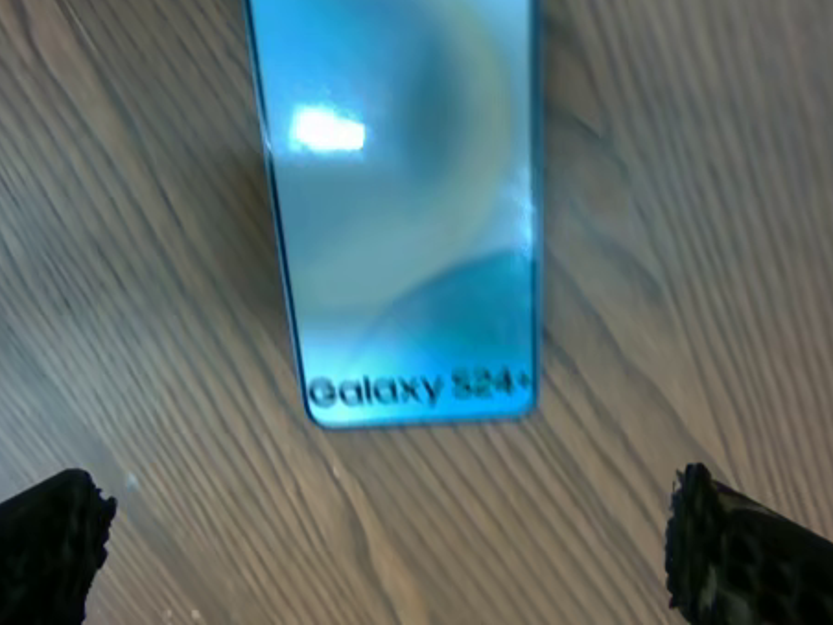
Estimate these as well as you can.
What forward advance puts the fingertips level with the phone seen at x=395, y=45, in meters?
0.097 m
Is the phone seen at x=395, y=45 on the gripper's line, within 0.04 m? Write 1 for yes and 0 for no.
0
